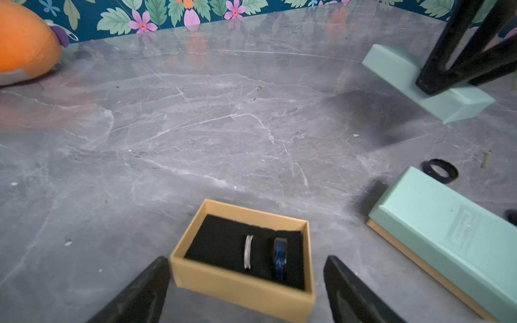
Which side of the image is free of the orange plush toy, left or right? Answer: right
Is 'go left' good advice for getting the gripper to the orange plush toy, judging by the camera view? Answer: yes
